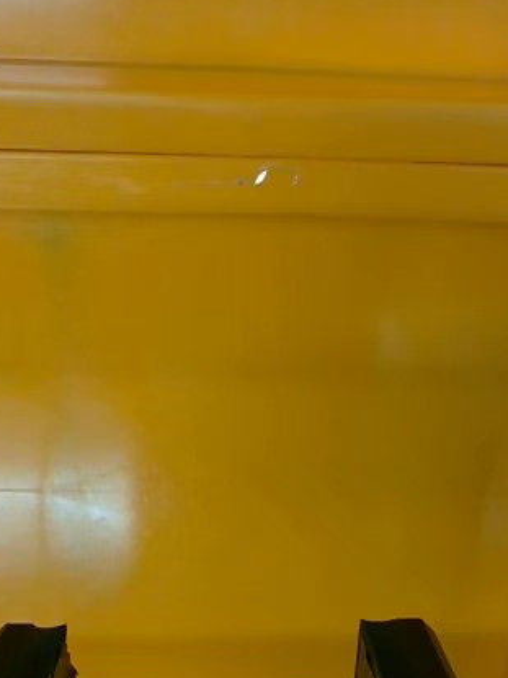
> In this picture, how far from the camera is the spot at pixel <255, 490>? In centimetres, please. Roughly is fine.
29
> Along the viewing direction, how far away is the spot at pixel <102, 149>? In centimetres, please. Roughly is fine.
16
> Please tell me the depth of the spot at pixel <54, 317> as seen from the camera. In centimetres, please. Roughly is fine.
24
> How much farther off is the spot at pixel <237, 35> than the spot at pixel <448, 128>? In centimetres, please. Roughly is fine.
4
